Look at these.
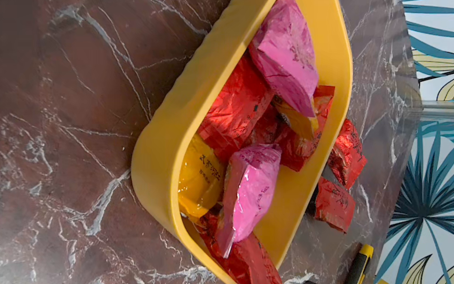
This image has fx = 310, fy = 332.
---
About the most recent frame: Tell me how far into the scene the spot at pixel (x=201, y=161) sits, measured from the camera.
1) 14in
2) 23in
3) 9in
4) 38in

3

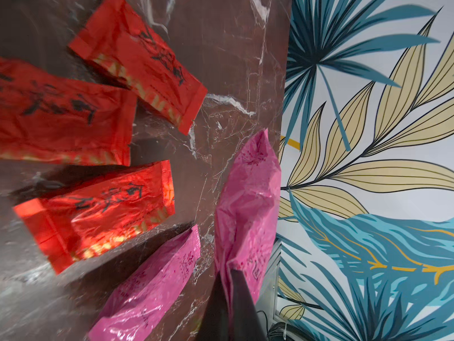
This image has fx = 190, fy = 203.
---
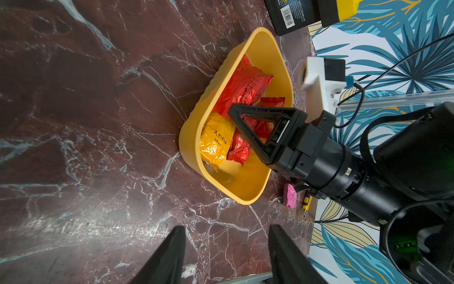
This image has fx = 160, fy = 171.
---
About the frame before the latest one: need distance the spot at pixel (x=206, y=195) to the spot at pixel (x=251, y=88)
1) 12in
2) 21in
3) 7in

3

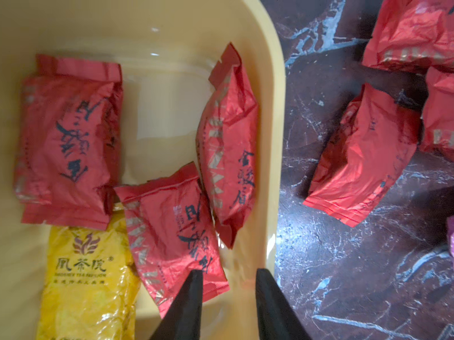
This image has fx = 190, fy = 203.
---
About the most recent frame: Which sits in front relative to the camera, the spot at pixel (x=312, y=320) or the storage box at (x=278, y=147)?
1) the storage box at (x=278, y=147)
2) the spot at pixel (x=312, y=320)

1

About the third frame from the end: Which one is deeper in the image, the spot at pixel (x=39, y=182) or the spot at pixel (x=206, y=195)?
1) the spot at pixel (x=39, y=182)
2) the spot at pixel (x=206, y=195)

2

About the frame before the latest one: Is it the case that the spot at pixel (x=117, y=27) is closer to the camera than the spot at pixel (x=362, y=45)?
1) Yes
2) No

1

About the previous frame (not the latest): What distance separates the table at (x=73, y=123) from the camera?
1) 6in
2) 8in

1

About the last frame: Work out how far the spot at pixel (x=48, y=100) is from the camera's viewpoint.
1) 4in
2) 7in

1

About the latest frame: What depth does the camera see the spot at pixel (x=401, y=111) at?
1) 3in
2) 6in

2

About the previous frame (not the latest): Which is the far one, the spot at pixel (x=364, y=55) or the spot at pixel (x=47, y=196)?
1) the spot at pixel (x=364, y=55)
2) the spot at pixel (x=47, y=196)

1

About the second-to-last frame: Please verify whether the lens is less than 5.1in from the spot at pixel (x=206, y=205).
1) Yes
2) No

2

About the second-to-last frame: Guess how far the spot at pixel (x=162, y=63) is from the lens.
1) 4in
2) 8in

2

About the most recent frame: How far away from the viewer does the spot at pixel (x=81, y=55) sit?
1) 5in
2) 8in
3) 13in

1

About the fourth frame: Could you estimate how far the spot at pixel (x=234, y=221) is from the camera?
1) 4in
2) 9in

1

